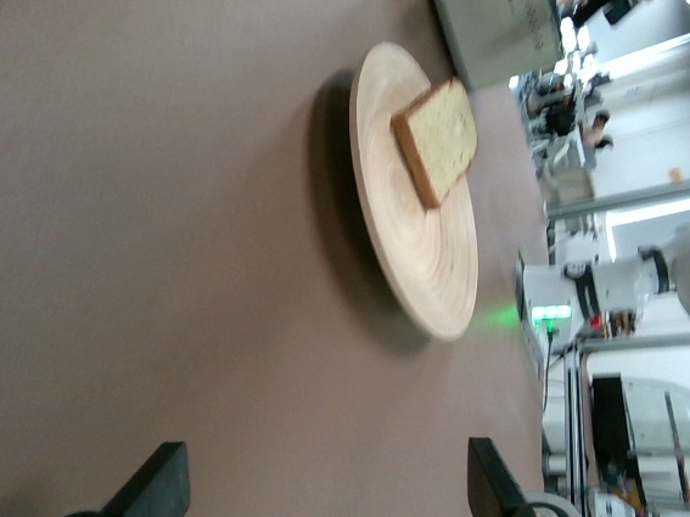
Give me the depth of the spot at (393, 138).
=> Roughly 48.6 cm
Estimate the extra distance from the camera to the spot at (115, 7) compared with the spot at (16, 354).
=> Roughly 6.8 cm
Looking at this photo, is the spot at (217, 398) farther from the camera than the spot at (264, 229)?
=> No
Roughly how far is the spot at (169, 191) from the spot at (16, 354) in the actual scene?
=> Roughly 10.7 cm
what is distance of the spot at (169, 191) to the camera
=> Roughly 25.1 cm
What's the distance to the spot at (532, 0) from the camera position?
=> Roughly 71.3 cm
The spot at (217, 398) from the spot at (393, 138), distance?
=> Roughly 33.0 cm
